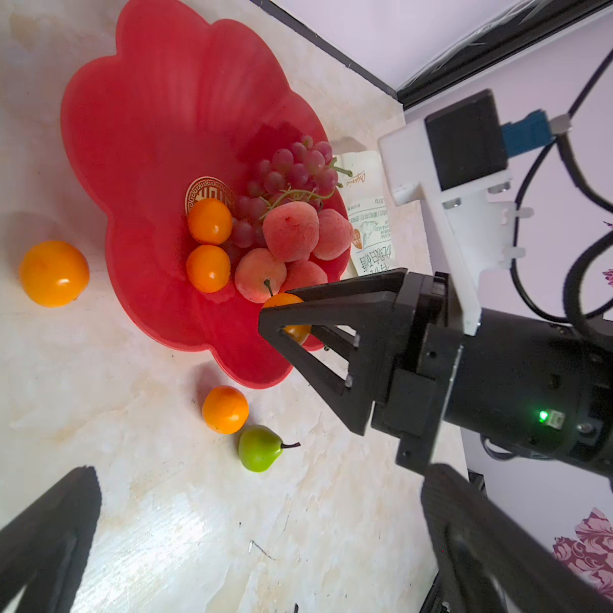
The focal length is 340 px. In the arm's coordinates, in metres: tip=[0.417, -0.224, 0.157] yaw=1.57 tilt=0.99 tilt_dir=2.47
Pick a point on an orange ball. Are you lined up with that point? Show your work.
Orange ball: at (207, 266)
Where the gripper would land, going straight down: (78, 438)
Gap right in the image: about 0.061 m
Gap up in the image: about 0.101 m
Image right, in the arm's axes = (cos(yaw), sin(yaw)) = (cos(1.57), sin(1.57)) = (0.001, 1.000)
Image up, in the arm's axes = (-sin(yaw), cos(yaw)) = (-1.000, 0.001)
Move = gap right * image right + gap up * image up = 0.061 * (0.001, 1.000) + 0.101 * (-1.000, 0.001) = (-0.101, 0.061) m
New position = tip + move = (0.417, -0.224) + (-0.101, 0.061) = (0.316, -0.163) m
Distance to move = sqrt((-0.101)^2 + 0.061^2) = 0.118 m
Lined up (within 0.02 m)? 0.118 >= 0.02, so no
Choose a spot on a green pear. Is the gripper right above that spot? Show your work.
Green pear: at (261, 445)
Where the gripper would land, going straight down: (78, 438)
Gap right in the image: about 0.121 m
Gap up in the image: about -0.014 m
Image right, in the arm's axes = (cos(yaw), sin(yaw)) = (cos(1.57), sin(1.57)) = (0.001, 1.000)
Image up, in the arm's axes = (-sin(yaw), cos(yaw)) = (-1.000, 0.001)
Move = gap right * image right + gap up * image up = 0.121 * (0.001, 1.000) + (-0.014) * (-1.000, 0.001) = (0.014, 0.121) m
New position = tip + move = (0.417, -0.224) + (0.014, 0.121) = (0.431, -0.103) m
Distance to move = sqrt(0.014^2 + 0.121^2) = 0.122 m
Lined up (within 0.02 m)? 0.122 >= 0.02, so no
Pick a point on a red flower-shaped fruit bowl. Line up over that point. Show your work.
Red flower-shaped fruit bowl: at (179, 109)
Where the gripper would land, going straight down: (78, 438)
Gap right in the image: about 0.039 m
Gap up in the image: about 0.215 m
Image right, in the arm's axes = (cos(yaw), sin(yaw)) = (cos(1.57), sin(1.57)) = (0.001, 1.000)
Image up, in the arm's axes = (-sin(yaw), cos(yaw)) = (-1.000, 0.001)
Move = gap right * image right + gap up * image up = 0.039 * (0.001, 1.000) + 0.215 * (-1.000, 0.001) = (-0.215, 0.039) m
New position = tip + move = (0.417, -0.224) + (-0.215, 0.039) = (0.202, -0.185) m
Distance to move = sqrt((-0.215)^2 + 0.039^2) = 0.219 m
Lined up before moving (within 0.02 m)? 0.219 >= 0.02, so no
